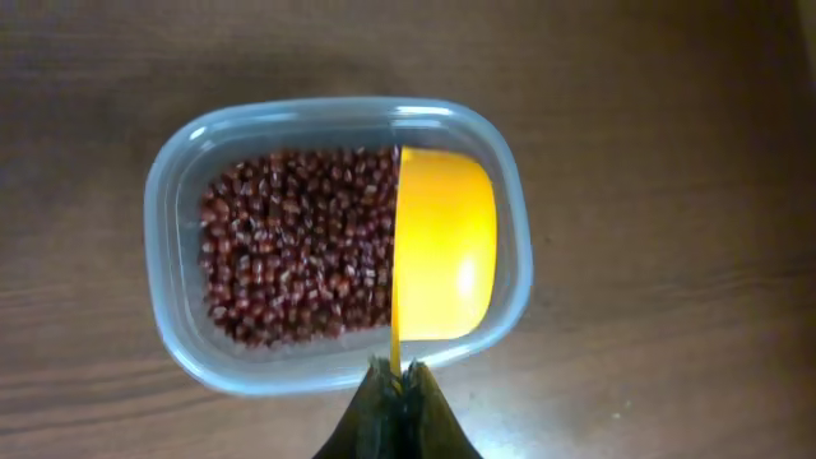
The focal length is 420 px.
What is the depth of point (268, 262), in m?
0.187
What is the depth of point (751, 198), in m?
0.342
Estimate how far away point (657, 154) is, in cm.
32.0
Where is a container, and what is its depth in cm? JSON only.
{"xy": [167, 217], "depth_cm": 15.6}
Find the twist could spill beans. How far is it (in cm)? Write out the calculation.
Location: (300, 242)
Endpoints: (297, 150), (299, 342)
Size in the image = sqrt((299 - 297)^2 + (342 - 150)^2) = 192 px
Physical size: about 9.0 cm
Distance = focal length * physical size / size in the image = 420 * 9.0 / 192 = 19.7 cm
